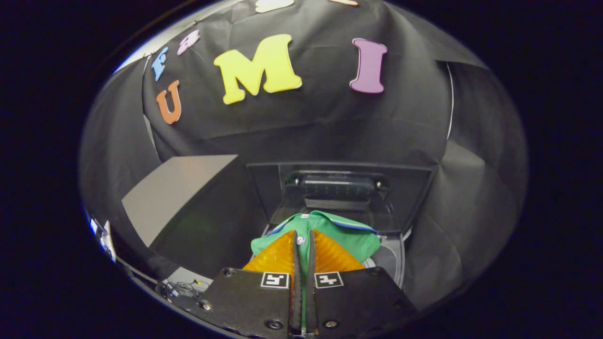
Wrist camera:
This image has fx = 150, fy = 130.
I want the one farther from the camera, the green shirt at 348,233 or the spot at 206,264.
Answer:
The spot at 206,264.
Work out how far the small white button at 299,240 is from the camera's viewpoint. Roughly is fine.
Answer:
124 millimetres.
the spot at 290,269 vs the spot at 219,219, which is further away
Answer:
The spot at 219,219.
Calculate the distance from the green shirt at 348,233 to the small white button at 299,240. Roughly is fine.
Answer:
55 millimetres.
